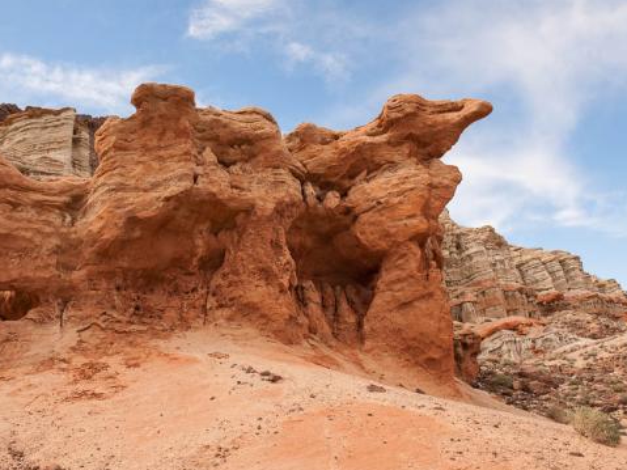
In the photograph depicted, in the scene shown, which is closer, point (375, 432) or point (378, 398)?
point (375, 432)

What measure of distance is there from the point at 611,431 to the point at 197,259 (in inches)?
354

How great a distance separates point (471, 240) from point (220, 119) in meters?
44.1

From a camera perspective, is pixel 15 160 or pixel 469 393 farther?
pixel 15 160

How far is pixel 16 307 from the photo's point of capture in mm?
13035

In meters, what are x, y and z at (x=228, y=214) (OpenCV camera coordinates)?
(-1.97, -0.49, 13.84)

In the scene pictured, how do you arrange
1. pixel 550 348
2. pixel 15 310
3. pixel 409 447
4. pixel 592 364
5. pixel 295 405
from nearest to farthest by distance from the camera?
pixel 409 447 → pixel 295 405 → pixel 15 310 → pixel 592 364 → pixel 550 348

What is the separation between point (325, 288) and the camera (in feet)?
55.7

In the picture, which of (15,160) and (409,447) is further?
(15,160)

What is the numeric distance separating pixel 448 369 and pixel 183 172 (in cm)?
849

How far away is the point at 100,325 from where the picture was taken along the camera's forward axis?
12.1m

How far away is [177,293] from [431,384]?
266 inches

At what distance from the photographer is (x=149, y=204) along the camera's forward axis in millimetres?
12859

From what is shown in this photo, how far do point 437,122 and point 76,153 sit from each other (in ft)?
79.0

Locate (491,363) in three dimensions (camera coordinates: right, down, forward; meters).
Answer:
(8.53, 6.15, 28.48)

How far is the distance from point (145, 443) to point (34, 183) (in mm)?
7607

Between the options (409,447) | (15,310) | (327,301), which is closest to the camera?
(409,447)

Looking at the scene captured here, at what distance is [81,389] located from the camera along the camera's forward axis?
998 centimetres

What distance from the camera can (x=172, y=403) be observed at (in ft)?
30.0

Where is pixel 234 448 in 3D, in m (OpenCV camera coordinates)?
(-0.96, 2.62, 7.34)

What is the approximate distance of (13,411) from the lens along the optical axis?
9.21 m

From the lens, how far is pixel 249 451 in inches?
284

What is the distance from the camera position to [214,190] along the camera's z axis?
13340 millimetres
